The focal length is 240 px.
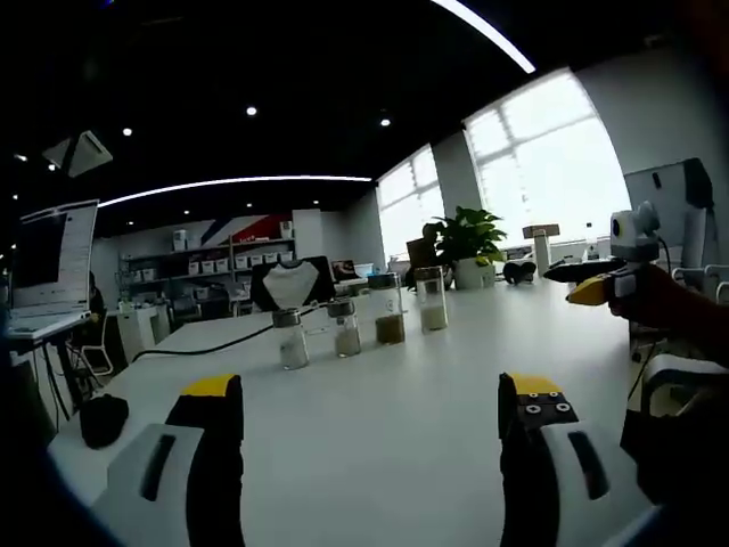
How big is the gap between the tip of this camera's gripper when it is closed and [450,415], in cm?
11.1

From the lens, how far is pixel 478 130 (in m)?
2.376

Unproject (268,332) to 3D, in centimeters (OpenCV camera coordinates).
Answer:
(-29.1, 16.5, 60.8)

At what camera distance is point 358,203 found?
203.23 inches

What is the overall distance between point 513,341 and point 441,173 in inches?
125.23

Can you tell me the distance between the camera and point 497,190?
7.786 feet

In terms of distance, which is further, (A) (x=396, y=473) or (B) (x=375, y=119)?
(B) (x=375, y=119)

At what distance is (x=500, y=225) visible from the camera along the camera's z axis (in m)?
2.417

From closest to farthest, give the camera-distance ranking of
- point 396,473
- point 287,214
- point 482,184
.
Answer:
point 396,473, point 482,184, point 287,214

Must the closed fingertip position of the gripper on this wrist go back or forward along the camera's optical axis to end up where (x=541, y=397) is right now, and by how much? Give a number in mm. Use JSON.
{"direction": "back", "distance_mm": 55}

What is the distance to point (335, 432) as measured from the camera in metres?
0.168

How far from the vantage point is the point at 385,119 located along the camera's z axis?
2431 millimetres

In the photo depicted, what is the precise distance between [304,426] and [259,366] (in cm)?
20.6

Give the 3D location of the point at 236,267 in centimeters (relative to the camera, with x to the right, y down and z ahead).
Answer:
(-277.2, -11.7, 431.3)

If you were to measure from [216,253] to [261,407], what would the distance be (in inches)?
203.29

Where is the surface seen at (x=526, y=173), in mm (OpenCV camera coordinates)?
(1623, -1044, 1985)

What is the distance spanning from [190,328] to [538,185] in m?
2.896

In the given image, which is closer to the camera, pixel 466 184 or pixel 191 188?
pixel 466 184

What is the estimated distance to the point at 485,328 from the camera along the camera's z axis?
39.5 cm

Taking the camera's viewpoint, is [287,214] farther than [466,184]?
Yes

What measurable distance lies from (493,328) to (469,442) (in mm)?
294

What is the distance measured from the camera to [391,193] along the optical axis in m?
4.198

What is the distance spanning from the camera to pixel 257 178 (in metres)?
3.242

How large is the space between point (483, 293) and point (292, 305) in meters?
0.912

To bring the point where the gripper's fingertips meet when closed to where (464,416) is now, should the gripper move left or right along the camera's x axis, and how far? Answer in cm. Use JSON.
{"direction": "right", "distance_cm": 8.0}

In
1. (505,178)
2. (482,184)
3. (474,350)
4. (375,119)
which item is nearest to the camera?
(474,350)

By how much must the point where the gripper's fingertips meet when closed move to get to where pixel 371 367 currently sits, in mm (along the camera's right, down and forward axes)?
(1, 79, 187)
